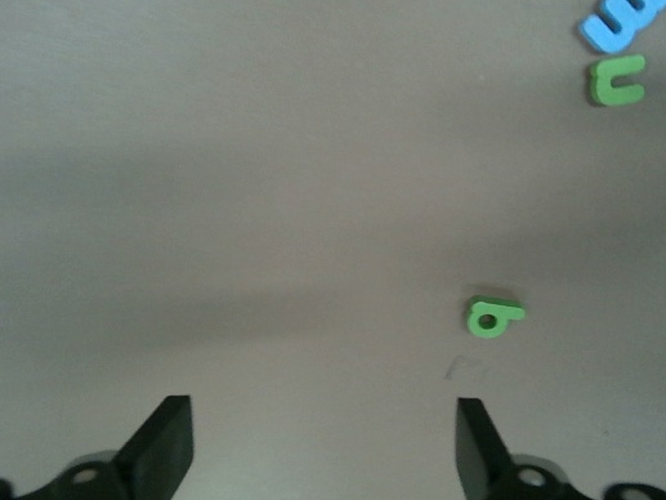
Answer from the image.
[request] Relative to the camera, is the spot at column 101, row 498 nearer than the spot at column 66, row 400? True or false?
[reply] True.
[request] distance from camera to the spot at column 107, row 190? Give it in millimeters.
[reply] About 292 mm.
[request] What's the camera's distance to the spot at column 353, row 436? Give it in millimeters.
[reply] About 346 mm.
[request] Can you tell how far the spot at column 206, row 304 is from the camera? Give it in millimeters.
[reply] About 315 mm.
